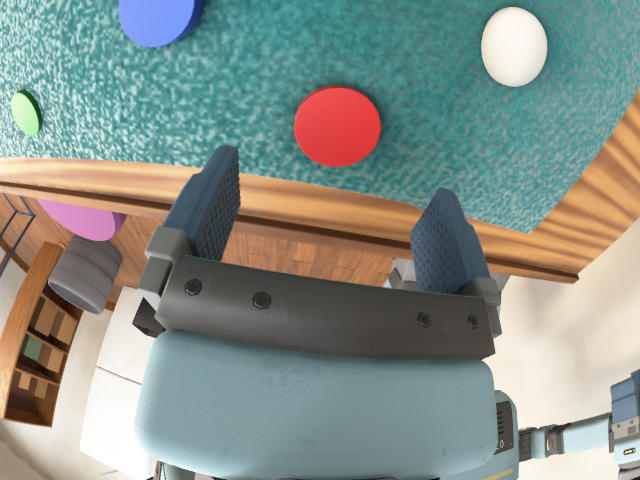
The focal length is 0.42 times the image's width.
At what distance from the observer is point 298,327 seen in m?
0.060

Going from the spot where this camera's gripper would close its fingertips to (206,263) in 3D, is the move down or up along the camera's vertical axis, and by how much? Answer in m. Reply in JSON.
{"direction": "down", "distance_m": 0.029}

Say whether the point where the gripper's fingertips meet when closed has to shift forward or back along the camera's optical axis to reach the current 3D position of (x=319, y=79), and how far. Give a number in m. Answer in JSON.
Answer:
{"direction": "forward", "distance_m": 0.026}

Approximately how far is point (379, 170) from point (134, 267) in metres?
2.512

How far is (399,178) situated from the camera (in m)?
0.216

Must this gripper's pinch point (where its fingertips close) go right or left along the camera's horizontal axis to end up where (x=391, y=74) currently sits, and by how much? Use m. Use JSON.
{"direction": "right", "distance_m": 0.039}

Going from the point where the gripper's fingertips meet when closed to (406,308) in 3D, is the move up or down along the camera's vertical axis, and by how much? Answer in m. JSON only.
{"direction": "down", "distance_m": 0.041}

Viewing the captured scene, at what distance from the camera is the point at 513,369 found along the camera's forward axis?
122.1cm

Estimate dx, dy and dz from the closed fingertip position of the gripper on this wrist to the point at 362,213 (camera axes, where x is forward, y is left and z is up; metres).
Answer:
(0.140, -0.036, 0.004)

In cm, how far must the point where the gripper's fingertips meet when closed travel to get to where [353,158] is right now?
7.1

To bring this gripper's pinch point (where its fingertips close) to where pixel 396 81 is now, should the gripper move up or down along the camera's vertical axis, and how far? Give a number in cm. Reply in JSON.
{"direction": "up", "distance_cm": 8.2}

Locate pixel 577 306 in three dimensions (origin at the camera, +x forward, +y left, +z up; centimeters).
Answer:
(88.2, -130.6, -33.7)

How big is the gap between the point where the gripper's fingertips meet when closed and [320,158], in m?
0.069

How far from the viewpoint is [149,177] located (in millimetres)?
242

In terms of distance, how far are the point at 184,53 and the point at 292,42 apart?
7.6 centimetres

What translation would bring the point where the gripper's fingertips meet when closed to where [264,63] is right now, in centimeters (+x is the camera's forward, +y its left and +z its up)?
(1.7, 4.4, 9.3)

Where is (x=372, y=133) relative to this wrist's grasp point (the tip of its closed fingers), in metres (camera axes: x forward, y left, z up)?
(0.045, -0.029, 0.052)

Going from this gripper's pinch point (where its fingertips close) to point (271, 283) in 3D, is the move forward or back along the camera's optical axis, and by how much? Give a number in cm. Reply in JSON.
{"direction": "back", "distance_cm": 6.3}

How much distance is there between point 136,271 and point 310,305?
104.06 inches

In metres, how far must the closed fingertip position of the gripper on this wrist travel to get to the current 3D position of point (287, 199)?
0.138
